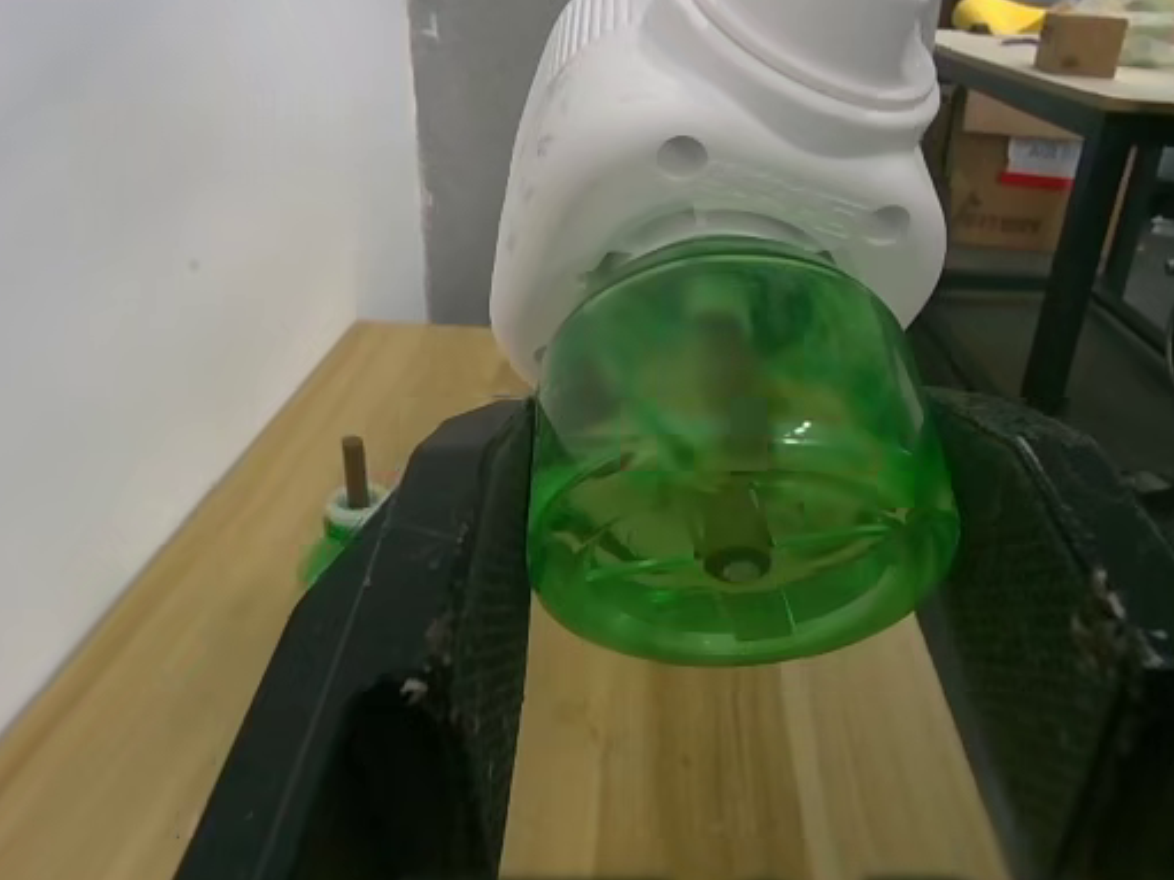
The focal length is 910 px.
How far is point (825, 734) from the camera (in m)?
0.29
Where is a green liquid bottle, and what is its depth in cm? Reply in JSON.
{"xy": [740, 497], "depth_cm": 8.0}
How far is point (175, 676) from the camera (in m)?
0.29
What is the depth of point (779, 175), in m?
0.09
